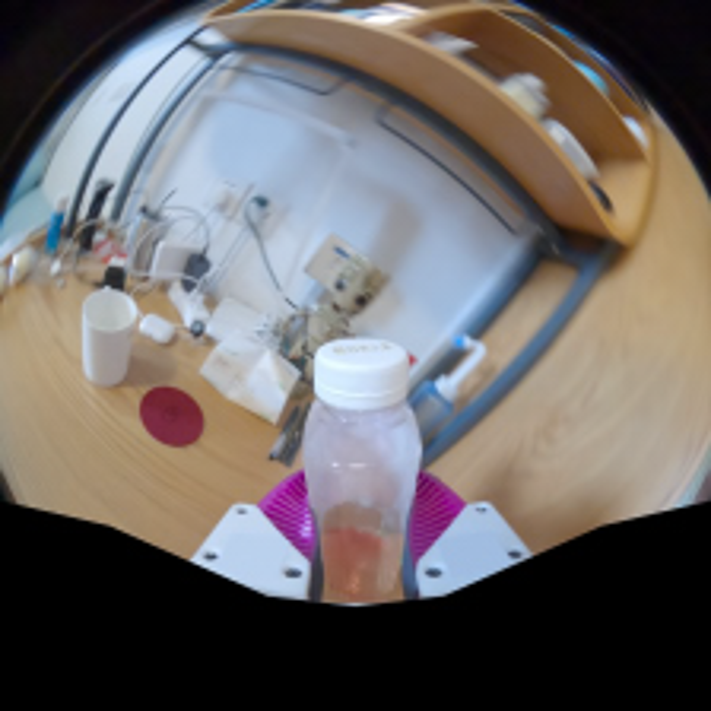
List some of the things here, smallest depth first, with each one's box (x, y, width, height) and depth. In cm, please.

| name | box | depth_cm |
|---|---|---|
| dark red round coaster | [140, 387, 63, 61] | 27.1 |
| white paper packet | [200, 330, 102, 95] | 35.3 |
| white power adapter | [149, 241, 48, 38] | 37.6 |
| blue bottle | [409, 336, 77, 108] | 40.9 |
| white cable | [203, 225, 41, 64] | 50.3 |

